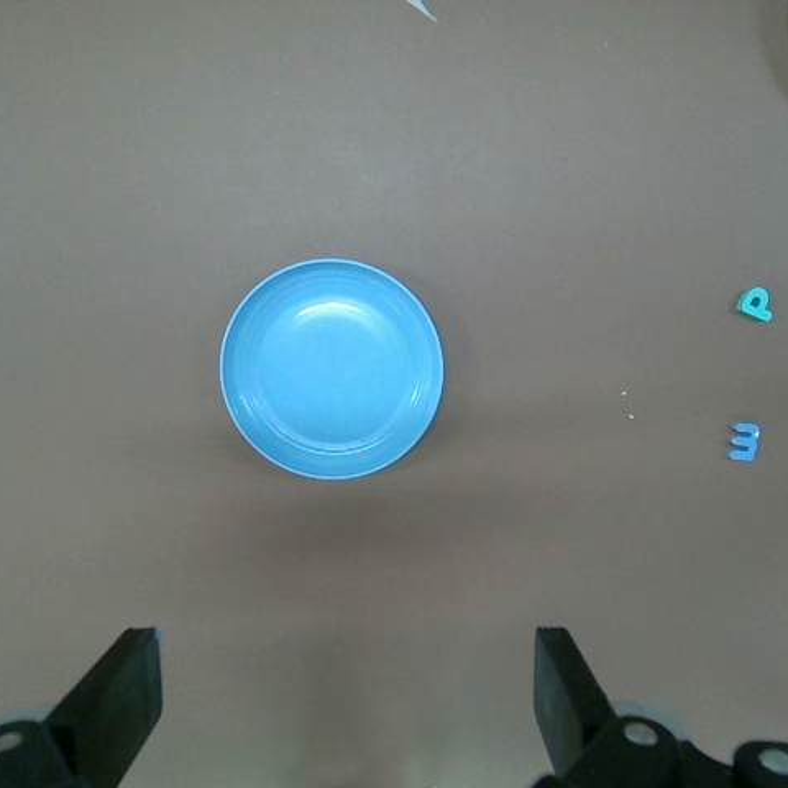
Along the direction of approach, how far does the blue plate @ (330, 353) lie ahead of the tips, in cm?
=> About 42.3 cm.
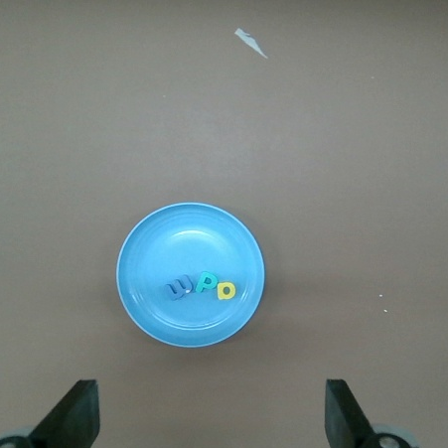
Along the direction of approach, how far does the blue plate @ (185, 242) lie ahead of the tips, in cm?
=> About 37.1 cm.
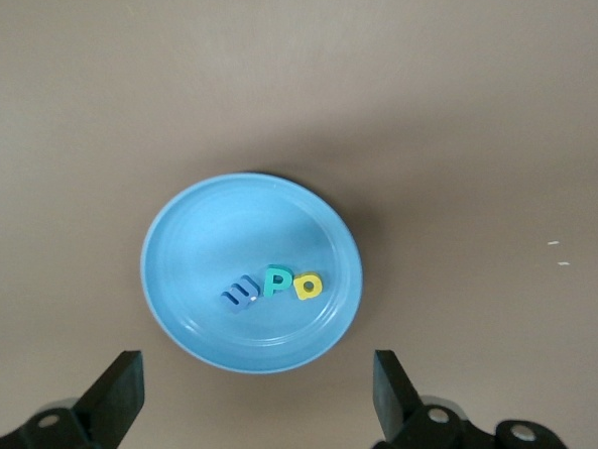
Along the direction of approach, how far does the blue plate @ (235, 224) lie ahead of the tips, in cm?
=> About 19.4 cm.
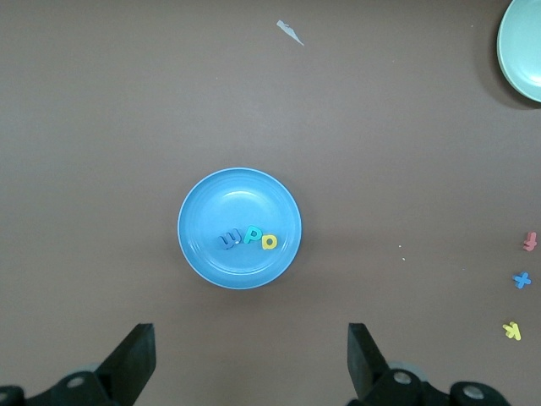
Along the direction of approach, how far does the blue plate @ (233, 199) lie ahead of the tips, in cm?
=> About 37.8 cm.
